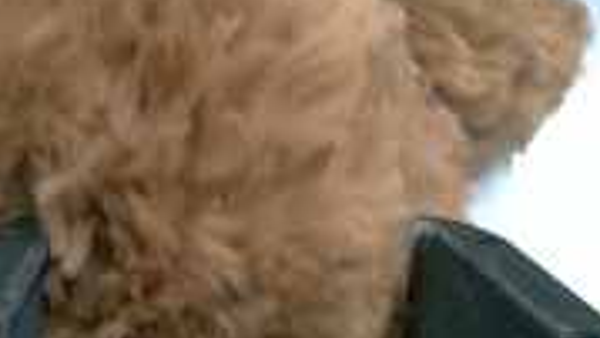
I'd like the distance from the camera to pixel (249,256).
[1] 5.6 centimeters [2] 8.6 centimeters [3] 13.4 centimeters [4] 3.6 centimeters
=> 2
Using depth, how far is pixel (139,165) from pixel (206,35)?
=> 1.7 centimeters
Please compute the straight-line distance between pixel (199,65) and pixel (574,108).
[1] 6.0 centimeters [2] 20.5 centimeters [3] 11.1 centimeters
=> 2
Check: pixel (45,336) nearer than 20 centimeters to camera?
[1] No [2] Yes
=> 2
